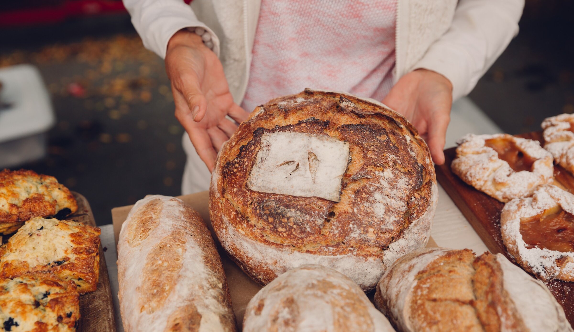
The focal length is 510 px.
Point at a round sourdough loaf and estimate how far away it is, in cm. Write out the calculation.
Location: (323, 188)
Opposite edges: (211, 195), (435, 181)
Apparent size = √((435 - 211)² + (195 - 181)²) = 224 px
True size ≈ 26.0 cm
Distance = focal length × true size / apparent size = 510 × 26.0 / 224 = 59.2 cm
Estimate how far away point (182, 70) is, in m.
0.70
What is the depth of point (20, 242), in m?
0.58
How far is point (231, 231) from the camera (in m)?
0.59
